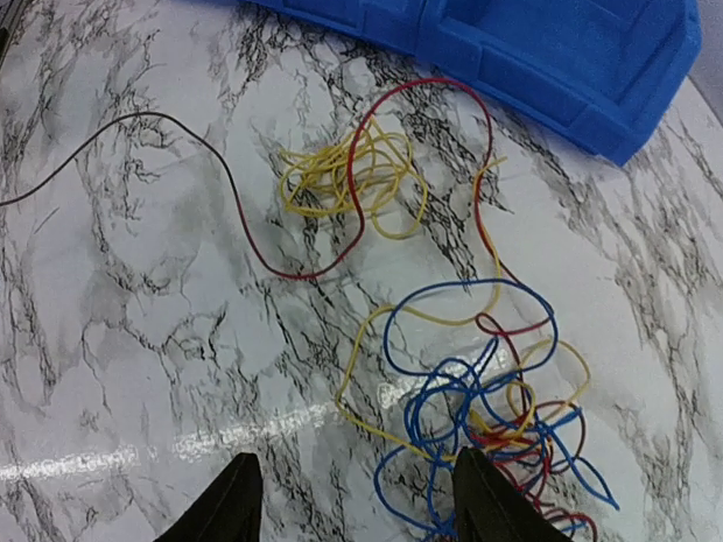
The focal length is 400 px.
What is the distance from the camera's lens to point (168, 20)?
0.291m

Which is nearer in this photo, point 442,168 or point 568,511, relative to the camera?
point 568,511

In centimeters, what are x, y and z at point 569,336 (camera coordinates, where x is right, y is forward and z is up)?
(11.8, 20.6, -3.7)

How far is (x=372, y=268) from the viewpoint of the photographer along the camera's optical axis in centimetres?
21.8

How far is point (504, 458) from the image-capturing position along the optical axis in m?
0.186

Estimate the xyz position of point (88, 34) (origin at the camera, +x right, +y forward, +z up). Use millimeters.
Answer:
(-279, 295, 242)

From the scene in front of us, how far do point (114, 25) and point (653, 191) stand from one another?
49.7cm

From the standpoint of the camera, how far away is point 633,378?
197mm

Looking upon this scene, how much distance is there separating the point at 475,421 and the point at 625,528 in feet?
0.418

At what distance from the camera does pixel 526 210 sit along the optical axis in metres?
0.229

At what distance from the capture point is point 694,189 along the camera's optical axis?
23.6cm

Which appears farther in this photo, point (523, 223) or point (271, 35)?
point (271, 35)

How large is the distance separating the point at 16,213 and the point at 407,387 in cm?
31.4

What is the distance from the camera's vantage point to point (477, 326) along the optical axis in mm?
208

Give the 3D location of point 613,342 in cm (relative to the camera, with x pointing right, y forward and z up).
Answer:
(15.0, 20.4, -4.2)

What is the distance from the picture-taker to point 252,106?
25.3 cm

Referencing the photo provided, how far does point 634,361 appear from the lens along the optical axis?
20.0 centimetres

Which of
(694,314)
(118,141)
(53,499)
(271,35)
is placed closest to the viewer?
(53,499)

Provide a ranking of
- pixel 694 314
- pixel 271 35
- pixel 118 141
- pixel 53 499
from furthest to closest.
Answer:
pixel 271 35 → pixel 118 141 → pixel 694 314 → pixel 53 499

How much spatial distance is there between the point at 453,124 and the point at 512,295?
11.7 centimetres

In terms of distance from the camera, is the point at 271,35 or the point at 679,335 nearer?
the point at 679,335

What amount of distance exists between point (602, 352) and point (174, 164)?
291mm

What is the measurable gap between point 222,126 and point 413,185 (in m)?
0.134
